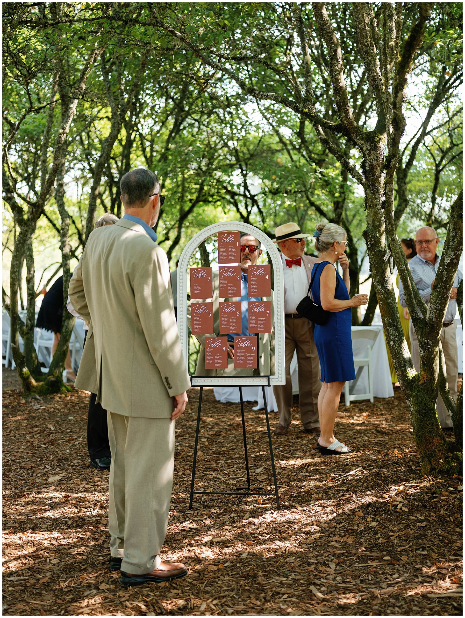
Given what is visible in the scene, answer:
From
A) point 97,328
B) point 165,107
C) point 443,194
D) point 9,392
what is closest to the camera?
point 97,328

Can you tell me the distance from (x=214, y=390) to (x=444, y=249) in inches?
195

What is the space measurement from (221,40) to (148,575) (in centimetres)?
498

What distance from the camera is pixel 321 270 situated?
496cm

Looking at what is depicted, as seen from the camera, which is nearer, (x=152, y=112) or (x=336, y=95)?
(x=336, y=95)

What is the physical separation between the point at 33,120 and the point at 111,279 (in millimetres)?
8790

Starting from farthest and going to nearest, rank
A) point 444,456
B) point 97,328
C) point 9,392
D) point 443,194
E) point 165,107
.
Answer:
point 443,194 > point 165,107 > point 9,392 > point 444,456 > point 97,328

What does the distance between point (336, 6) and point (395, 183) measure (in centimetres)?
492

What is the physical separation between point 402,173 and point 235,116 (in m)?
3.03

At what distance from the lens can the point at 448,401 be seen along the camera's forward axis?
4105 mm

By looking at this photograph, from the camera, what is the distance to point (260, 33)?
7535mm

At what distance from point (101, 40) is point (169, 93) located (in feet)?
14.2

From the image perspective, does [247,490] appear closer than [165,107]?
Yes

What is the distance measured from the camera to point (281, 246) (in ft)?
19.0

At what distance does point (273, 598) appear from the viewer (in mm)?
2672

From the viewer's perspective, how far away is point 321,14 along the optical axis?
4227mm

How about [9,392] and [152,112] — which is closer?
[9,392]

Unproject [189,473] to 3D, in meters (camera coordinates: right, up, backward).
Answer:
(-0.36, -1.38, -4.61)

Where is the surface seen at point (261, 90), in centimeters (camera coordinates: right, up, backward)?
(48, 359, -902)

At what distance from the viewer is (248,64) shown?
8.12 meters

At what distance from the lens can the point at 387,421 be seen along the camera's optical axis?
626cm

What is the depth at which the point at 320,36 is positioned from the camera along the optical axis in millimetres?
7727

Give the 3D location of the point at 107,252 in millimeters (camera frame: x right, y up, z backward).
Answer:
(-617, 280, -2707)
